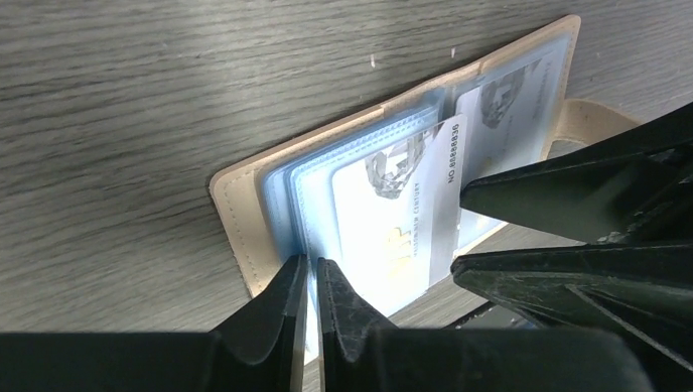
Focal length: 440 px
Which of these two is further from the camera: pixel x=479, y=211, pixel x=143, y=237?
=> pixel x=479, y=211
How far off is pixel x=46, y=226 from whoever took this picture? Roughly is fine. Spell it out.
=> ten centimetres
Tell me the distance from the camera to pixel x=568, y=282. Roughly is fine. Spell it out.
=> fourteen centimetres
How far is pixel x=519, y=87 from where the picture was taken? Roughly is fine. Spell it out.
=> eighteen centimetres
Of the two, pixel x=674, y=197 and pixel x=68, y=100, which one is farther back?
=> pixel x=674, y=197
What's the length of the vector from pixel x=143, y=237 to pixel x=674, y=197? Roughly is fine. Spell it out.
=> eighteen centimetres
Tell me the distance between pixel x=568, y=282 and pixel x=519, y=87. Roughly is fine. Spell it out.
=> eight centimetres
